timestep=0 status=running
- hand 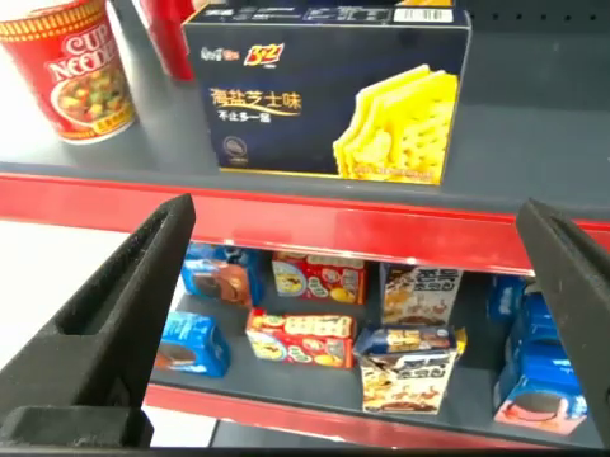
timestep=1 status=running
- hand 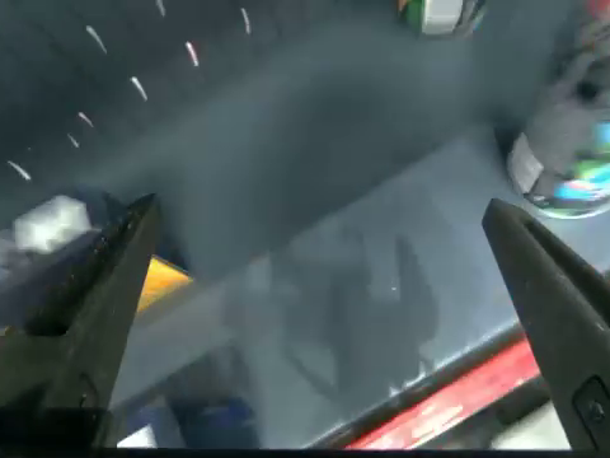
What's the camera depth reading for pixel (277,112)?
around 11.8 inches
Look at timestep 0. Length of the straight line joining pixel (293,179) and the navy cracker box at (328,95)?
around 2.5 inches
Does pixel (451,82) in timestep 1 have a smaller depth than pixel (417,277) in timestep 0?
yep
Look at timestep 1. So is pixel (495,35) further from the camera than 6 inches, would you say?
yep
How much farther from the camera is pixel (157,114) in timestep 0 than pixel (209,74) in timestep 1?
2.6 inches
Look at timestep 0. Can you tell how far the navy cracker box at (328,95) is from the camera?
around 9.7 inches
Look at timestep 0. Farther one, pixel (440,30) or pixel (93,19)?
pixel (93,19)
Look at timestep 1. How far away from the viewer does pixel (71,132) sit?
around 10.6 inches
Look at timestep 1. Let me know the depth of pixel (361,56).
around 11.9 inches
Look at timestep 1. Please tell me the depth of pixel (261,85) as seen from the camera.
around 12.2 inches
